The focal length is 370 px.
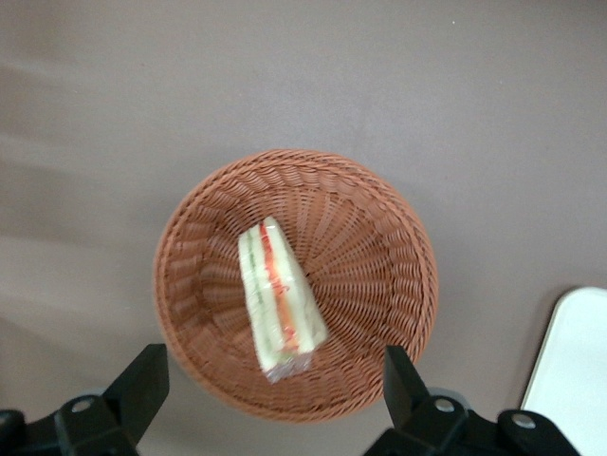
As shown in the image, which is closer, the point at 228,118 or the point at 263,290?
the point at 263,290

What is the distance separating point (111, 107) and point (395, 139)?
0.317m

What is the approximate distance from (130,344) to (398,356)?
16.48 inches

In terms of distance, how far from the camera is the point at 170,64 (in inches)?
15.66

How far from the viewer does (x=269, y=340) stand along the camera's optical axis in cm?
31.7

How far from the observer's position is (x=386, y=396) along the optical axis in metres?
0.141

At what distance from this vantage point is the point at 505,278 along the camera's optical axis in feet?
1.381

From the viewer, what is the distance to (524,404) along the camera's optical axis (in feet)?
1.448

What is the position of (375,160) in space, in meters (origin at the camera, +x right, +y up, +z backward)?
(0.076, 0.080, -0.405)

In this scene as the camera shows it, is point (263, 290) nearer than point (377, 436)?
Yes

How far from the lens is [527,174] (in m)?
0.401

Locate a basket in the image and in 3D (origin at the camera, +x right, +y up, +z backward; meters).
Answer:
(398,275), at (0.102, -0.047, -0.403)

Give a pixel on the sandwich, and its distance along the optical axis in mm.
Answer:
[276,302], 331 mm

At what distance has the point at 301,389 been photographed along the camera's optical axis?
42.1cm

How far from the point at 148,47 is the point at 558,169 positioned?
18.31 inches

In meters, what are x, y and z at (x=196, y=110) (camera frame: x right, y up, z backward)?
(-0.121, 0.135, -0.405)

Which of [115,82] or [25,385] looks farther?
[25,385]

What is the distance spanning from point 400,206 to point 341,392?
215 mm

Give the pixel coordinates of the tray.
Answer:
(579, 370)

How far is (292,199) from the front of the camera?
404mm
